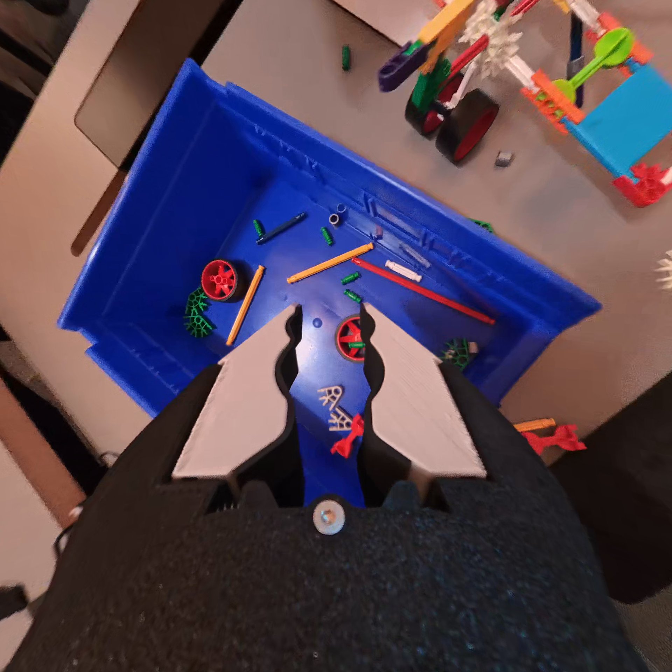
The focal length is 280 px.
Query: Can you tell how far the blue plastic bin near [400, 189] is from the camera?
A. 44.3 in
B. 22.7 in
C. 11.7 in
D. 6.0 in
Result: D
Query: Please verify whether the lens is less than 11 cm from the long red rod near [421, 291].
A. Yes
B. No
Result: B
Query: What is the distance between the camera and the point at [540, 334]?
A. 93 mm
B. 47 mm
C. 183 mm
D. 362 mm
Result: C
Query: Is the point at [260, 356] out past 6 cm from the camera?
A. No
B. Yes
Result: B
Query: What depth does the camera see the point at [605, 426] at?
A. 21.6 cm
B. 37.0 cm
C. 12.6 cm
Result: A
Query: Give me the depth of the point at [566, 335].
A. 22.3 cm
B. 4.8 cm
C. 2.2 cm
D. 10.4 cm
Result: A
